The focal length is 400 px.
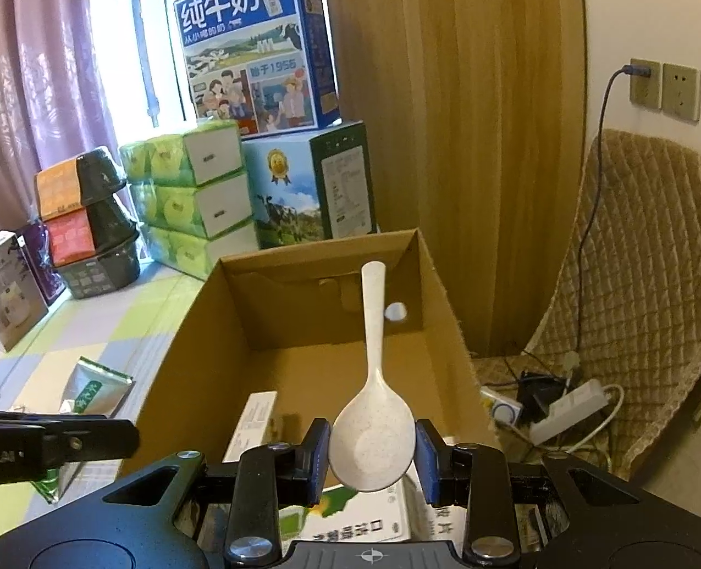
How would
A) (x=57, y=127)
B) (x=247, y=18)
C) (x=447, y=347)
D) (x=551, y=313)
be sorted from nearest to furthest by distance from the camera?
(x=447, y=347)
(x=247, y=18)
(x=551, y=313)
(x=57, y=127)

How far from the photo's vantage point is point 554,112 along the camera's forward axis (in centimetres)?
71.8

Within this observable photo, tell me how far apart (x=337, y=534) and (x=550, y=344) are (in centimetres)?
74.5

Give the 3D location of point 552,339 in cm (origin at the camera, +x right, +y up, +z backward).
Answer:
(44.1, -11.2, -82.2)

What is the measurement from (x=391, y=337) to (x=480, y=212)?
45.7 cm

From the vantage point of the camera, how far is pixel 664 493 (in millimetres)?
550

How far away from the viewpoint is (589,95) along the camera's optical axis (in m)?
0.69

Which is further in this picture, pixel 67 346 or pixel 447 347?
pixel 67 346

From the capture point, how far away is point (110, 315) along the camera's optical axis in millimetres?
627

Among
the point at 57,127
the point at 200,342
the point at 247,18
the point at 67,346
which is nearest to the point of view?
the point at 200,342

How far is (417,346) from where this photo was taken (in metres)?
0.46

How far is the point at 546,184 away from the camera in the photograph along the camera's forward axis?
0.80 m

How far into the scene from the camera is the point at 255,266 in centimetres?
42.7

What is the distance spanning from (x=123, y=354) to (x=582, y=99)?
958 mm

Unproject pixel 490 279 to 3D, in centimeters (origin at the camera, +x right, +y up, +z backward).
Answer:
(31.5, 1.6, -90.0)

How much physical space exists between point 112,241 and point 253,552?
0.74 metres

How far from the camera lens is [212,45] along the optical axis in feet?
1.82

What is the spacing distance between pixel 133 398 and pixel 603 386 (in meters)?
0.74

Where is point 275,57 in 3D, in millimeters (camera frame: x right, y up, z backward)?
(-114, 343, -547)

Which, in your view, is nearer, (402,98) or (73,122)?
(402,98)

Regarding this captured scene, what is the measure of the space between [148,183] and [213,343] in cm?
40.9

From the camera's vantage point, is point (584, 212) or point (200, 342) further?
point (584, 212)

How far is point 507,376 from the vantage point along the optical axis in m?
0.81
